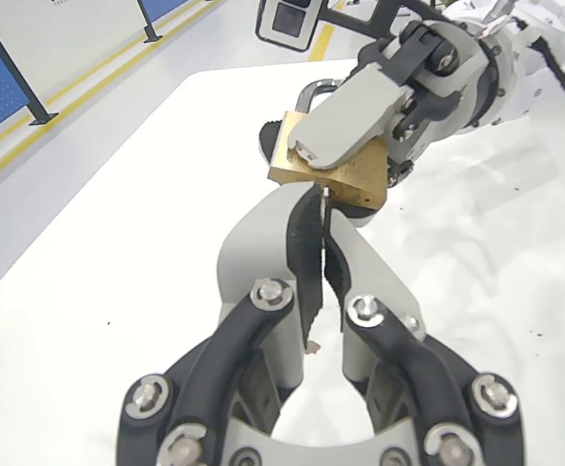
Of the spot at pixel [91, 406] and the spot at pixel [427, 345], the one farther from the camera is the spot at pixel [91, 406].
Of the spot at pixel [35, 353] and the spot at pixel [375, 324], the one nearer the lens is the spot at pixel [375, 324].
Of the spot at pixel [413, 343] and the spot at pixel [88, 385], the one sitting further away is the spot at pixel [88, 385].
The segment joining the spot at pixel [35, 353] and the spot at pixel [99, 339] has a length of 2 inches.
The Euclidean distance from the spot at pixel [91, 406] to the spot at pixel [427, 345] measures 11 inches.
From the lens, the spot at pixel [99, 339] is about 13 inches away.
